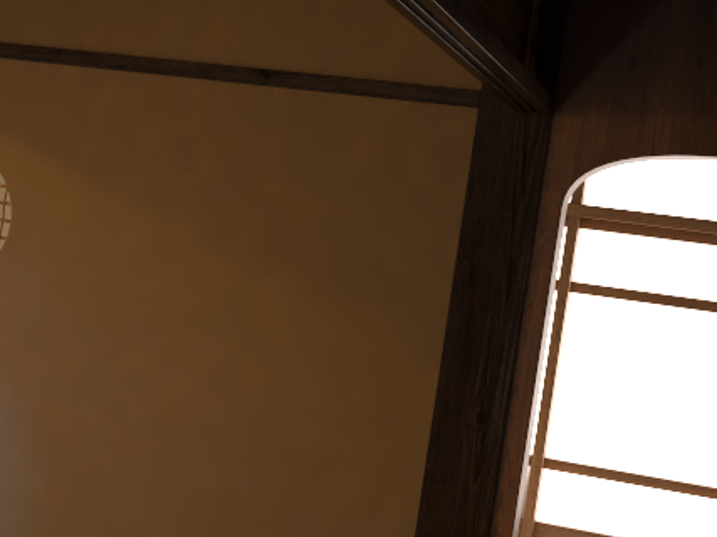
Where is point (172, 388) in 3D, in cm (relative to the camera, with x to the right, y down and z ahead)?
(-57, 37, 449)

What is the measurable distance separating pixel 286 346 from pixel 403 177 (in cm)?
61

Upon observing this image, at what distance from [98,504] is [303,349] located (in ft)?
2.69

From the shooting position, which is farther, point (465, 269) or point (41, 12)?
point (41, 12)

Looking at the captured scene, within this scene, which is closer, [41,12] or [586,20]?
[586,20]

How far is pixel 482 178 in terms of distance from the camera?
4.25 metres

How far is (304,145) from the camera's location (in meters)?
4.42

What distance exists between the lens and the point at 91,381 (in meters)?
4.57

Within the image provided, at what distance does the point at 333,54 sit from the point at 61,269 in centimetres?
108

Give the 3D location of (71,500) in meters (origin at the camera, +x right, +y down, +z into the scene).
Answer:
(-0.89, 0.72, 4.57)

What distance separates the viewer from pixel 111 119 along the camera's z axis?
4.59 m

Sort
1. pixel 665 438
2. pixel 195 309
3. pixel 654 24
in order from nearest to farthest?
pixel 654 24, pixel 195 309, pixel 665 438

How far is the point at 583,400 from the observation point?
12.4 metres

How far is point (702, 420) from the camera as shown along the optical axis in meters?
12.2

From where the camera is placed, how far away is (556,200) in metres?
4.21

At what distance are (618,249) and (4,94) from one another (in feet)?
27.6

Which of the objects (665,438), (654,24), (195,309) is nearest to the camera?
(654,24)

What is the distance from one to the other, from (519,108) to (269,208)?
2.66ft

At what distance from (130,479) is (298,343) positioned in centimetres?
68

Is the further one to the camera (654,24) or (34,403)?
(34,403)

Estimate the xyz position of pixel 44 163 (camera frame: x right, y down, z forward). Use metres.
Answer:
(-0.99, -0.33, 4.65)

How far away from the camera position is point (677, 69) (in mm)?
4133

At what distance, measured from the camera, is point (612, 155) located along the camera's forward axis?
417 centimetres
